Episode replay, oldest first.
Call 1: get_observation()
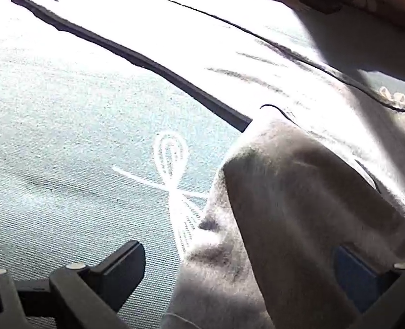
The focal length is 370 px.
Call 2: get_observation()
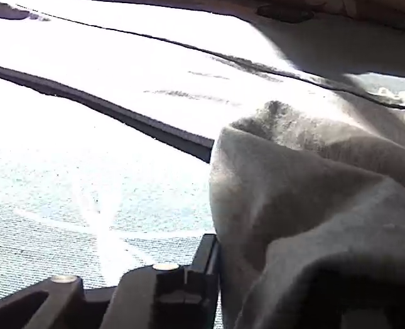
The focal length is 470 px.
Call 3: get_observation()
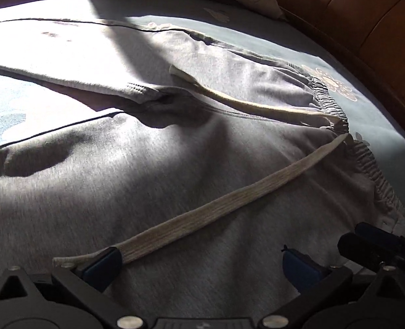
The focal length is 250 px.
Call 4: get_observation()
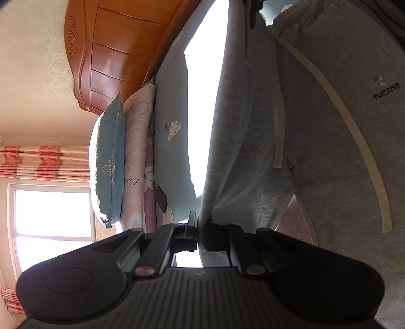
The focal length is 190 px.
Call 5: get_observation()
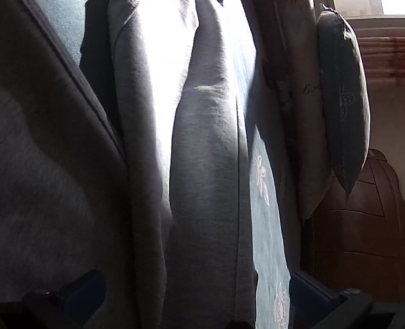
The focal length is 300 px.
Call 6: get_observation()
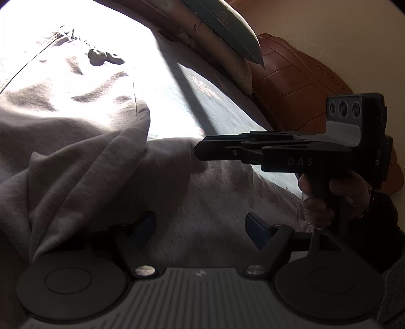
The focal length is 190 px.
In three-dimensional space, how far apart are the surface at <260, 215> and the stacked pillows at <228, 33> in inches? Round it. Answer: 36 in
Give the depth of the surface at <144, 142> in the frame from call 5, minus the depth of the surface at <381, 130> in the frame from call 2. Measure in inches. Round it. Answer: -8 in
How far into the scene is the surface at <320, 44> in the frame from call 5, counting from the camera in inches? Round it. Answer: 35 in
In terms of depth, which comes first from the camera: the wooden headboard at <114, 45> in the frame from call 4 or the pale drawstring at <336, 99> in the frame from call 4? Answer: The pale drawstring
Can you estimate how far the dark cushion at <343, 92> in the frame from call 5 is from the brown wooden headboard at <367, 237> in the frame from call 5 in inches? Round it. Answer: 28 in
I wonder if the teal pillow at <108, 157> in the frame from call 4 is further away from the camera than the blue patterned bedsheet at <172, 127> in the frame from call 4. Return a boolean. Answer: True
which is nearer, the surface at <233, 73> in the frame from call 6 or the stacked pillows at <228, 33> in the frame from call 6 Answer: The stacked pillows at <228, 33> in the frame from call 6
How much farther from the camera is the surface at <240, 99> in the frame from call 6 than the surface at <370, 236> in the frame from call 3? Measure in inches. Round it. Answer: 25 in
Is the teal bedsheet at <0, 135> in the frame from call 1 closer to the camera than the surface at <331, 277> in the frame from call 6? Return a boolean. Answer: False
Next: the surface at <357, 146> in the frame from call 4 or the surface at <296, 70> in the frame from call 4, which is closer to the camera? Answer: The surface at <357, 146> in the frame from call 4
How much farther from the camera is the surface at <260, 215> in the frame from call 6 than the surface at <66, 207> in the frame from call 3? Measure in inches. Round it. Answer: 6 in
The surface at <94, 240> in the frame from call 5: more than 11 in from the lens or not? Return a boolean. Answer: False
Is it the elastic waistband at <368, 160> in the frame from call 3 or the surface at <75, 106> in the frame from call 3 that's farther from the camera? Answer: The elastic waistband at <368, 160> in the frame from call 3
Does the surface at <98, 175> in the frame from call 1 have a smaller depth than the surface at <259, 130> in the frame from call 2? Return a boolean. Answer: False
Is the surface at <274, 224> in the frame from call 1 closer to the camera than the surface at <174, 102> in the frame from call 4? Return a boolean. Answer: True
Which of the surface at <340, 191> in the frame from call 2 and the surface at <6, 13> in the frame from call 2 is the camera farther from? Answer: The surface at <6, 13> in the frame from call 2
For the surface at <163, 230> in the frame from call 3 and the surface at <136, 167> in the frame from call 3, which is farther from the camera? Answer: The surface at <136, 167> in the frame from call 3
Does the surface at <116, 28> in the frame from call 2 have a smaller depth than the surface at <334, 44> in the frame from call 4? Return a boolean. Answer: False
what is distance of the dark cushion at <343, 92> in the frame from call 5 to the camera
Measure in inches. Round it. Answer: 36 in
